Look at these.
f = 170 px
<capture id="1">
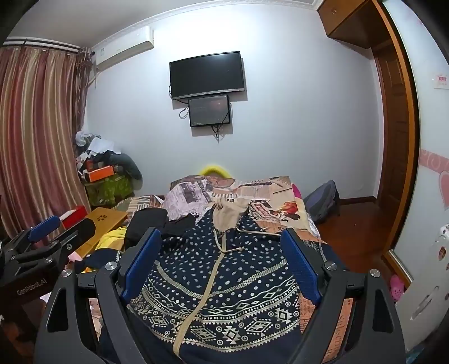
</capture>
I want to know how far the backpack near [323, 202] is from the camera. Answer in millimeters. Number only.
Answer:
1423
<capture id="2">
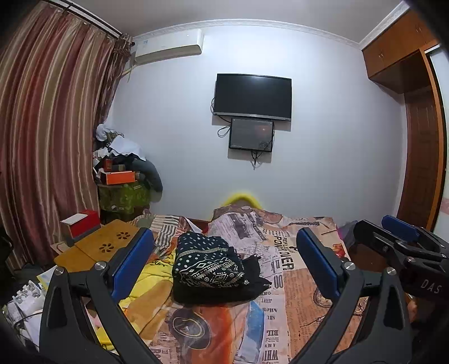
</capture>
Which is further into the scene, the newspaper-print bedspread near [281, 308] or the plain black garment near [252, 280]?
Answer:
plain black garment
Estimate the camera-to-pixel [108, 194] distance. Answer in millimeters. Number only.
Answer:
1362
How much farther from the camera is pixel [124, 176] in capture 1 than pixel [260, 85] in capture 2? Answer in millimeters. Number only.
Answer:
354
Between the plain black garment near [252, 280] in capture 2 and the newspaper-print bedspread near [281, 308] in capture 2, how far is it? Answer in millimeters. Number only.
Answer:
134
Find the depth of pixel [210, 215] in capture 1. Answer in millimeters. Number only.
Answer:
681
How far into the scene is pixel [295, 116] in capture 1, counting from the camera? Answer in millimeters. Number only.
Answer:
1498
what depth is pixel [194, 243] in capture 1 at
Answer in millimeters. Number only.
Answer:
548
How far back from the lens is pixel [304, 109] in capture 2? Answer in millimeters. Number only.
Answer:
1453
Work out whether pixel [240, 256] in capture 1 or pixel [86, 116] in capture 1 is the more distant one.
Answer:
pixel [86, 116] in capture 1
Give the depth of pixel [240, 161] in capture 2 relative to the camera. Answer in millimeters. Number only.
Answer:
1629
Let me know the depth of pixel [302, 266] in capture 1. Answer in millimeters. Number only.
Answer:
77
